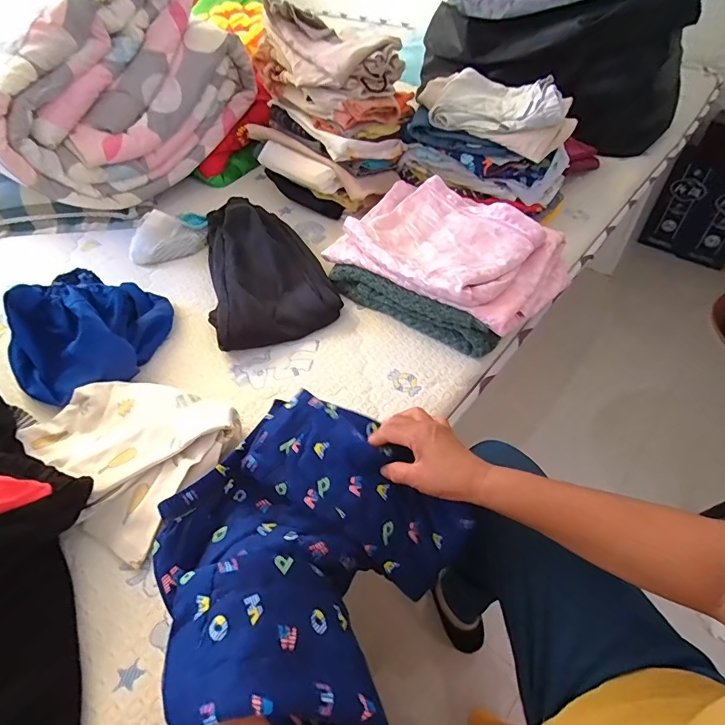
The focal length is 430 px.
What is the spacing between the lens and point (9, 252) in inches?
34.03

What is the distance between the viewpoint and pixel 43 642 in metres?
0.439

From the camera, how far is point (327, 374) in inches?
24.19

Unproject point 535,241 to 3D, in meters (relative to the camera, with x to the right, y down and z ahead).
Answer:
(0.258, -0.181, 0.649)

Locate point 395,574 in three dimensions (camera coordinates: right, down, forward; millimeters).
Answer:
(36, 233, 476)

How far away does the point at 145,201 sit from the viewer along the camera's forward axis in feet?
3.051

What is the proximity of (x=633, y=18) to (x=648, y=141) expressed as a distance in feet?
0.986

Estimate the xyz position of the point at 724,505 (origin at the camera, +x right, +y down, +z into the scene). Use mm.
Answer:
(698, 276, 838)

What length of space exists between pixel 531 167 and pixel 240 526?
711mm

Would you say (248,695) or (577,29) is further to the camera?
(577,29)

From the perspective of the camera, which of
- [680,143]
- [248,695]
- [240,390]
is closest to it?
[248,695]

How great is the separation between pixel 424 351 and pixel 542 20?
74.3 centimetres

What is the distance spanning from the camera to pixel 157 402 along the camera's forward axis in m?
0.537

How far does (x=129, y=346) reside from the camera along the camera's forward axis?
1.955ft

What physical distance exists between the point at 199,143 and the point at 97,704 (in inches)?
37.98

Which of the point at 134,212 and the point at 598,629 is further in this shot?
the point at 134,212

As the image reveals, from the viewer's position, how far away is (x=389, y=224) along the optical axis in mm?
712

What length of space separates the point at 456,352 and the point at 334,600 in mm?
361

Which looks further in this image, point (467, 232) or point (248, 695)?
point (467, 232)

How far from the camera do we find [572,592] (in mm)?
456

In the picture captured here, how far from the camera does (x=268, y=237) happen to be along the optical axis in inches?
28.84

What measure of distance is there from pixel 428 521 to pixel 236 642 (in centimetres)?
23.4

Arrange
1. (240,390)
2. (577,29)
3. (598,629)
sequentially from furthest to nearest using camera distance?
(577,29), (240,390), (598,629)
